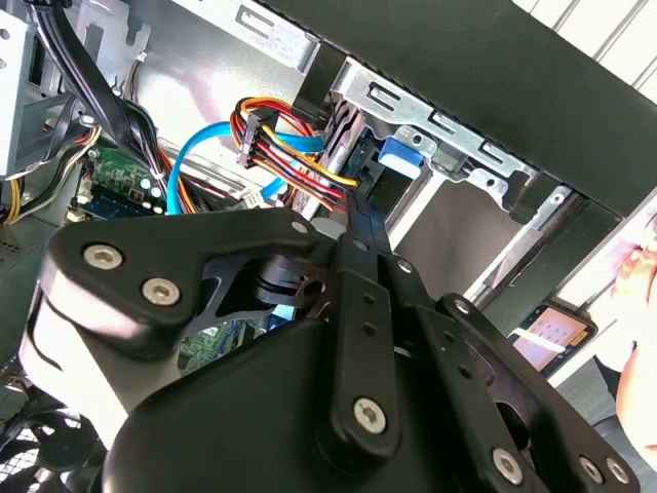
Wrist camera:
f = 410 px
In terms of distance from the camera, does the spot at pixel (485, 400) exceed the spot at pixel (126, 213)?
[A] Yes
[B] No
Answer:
B
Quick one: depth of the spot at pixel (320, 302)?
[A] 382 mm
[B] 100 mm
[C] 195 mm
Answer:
B
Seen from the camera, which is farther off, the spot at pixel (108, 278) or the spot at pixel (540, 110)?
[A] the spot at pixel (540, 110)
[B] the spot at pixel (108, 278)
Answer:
A
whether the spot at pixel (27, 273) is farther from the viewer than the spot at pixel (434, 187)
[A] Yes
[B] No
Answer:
A
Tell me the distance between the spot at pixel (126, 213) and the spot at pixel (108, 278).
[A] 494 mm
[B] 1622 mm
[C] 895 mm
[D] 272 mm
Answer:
D
